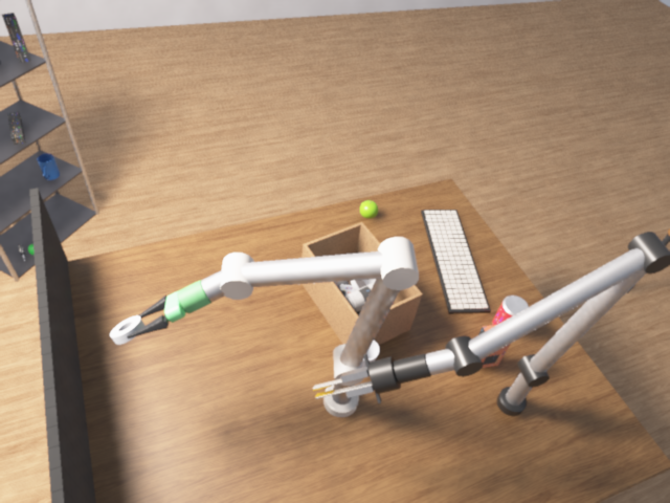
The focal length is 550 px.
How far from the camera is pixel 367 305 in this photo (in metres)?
1.11

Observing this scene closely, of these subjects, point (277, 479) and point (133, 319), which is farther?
point (277, 479)

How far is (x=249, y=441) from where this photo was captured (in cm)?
135.1

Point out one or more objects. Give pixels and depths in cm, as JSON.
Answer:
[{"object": "keyboard", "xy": [454, 262], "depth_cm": 177.6}]

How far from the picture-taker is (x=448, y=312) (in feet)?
5.44

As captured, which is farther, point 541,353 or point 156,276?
point 156,276

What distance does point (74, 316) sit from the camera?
5.051 ft

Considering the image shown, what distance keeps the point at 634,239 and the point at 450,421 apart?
65.7 centimetres

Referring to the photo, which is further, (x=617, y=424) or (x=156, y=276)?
(x=156, y=276)

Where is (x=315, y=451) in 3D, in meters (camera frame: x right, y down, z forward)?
(-0.047, 0.486, 1.350)

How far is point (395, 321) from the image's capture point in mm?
1512

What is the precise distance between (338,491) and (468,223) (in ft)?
3.35

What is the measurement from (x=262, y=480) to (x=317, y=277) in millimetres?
552

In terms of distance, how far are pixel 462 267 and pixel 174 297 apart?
959mm

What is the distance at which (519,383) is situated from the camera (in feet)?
4.51

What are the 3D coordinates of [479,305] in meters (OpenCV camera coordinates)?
(0.437, 0.163, 1.670)

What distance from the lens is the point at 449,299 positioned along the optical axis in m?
1.68

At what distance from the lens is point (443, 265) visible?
176.3cm
